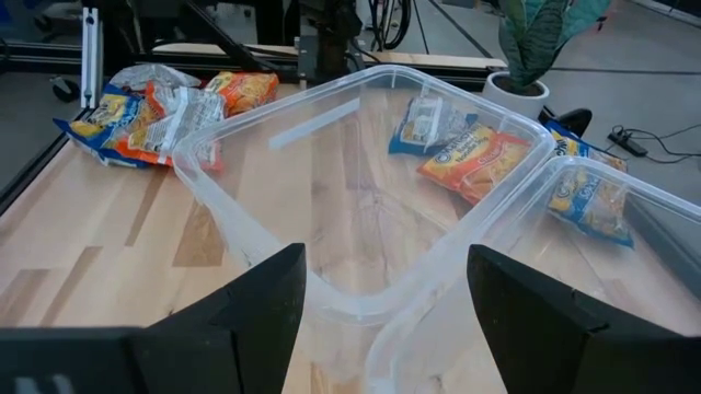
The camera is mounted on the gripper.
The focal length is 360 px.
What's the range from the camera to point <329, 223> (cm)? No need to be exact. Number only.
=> 41
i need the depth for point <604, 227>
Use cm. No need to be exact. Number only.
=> 41
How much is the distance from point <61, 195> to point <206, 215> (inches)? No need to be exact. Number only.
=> 7
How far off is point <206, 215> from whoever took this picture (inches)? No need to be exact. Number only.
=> 16
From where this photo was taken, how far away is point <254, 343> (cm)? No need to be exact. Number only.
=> 7
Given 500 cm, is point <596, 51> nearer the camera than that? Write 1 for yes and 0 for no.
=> 1
